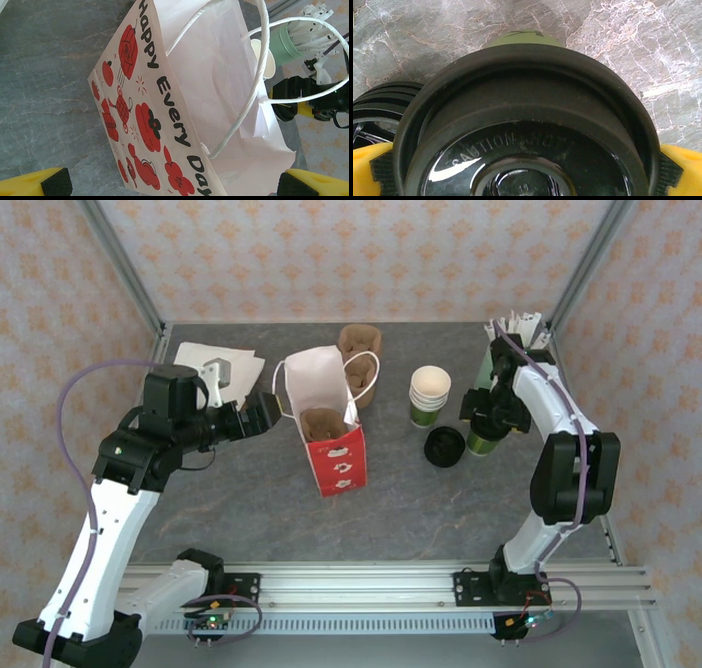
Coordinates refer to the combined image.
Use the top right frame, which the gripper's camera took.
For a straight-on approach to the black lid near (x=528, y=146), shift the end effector 1 mm right and 24 mm up.
